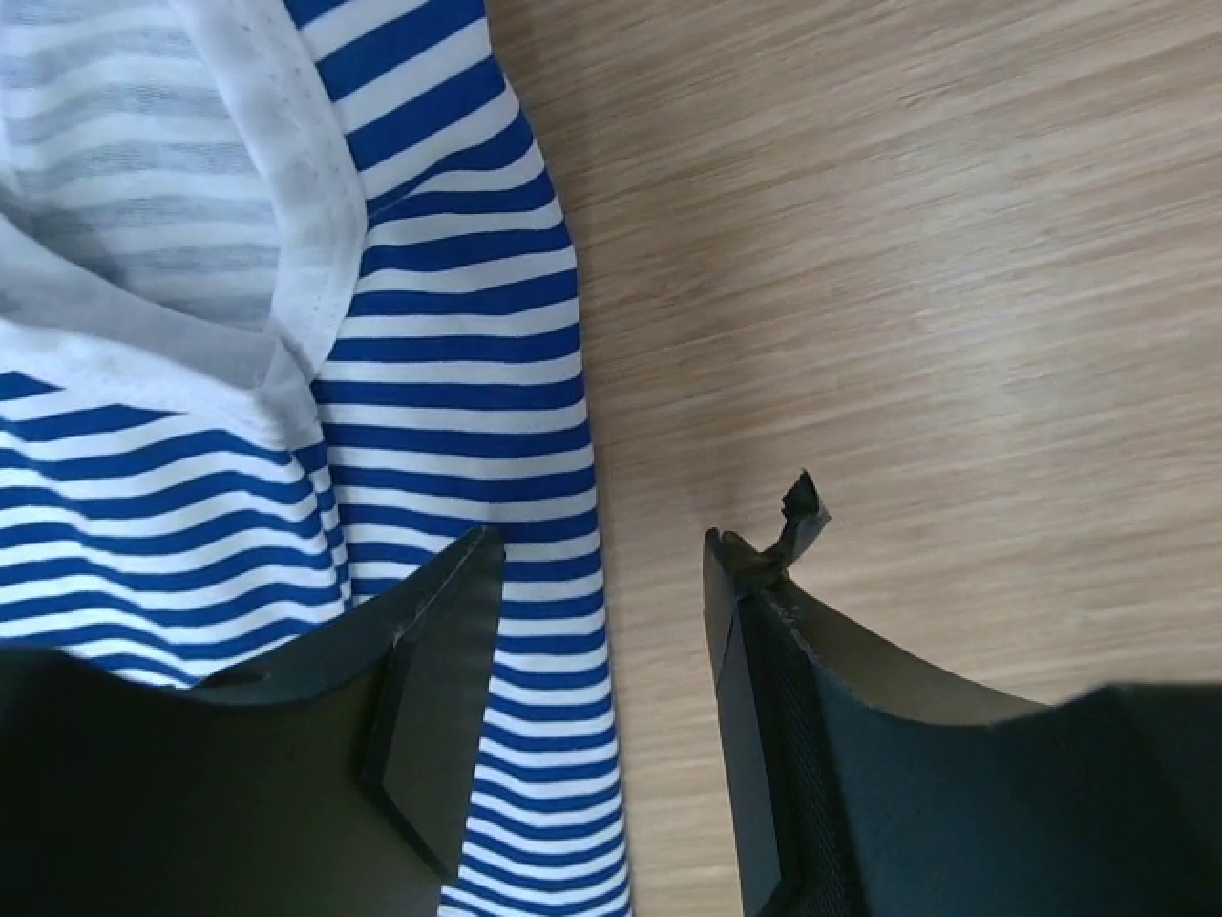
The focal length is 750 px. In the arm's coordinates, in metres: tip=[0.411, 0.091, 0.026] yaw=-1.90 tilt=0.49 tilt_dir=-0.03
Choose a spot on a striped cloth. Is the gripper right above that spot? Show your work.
Striped cloth: at (231, 467)
Spot straight below the gripper: (603, 538)
Offset right in the picture: about -0.073 m
Offset up in the picture: about 0.015 m
Picture right, in the arm's axes = (cos(yaw), sin(yaw)) = (cos(-1.90), sin(-1.90)) = (-0.323, -0.946)
Picture up, in the arm's axes = (-sin(yaw), cos(yaw)) = (0.946, -0.323)
Move = offset right * picture right + offset up * picture up = -0.073 * (-0.323, -0.946) + 0.015 * (0.946, -0.323) = (0.038, 0.064) m
New position = tip + move = (0.411, 0.091) + (0.038, 0.064) = (0.449, 0.155) m
Length of the move = sqrt(0.038^2 + 0.064^2) = 0.074 m
Lined up (within 0.02 m)? 0.074 >= 0.02, so no
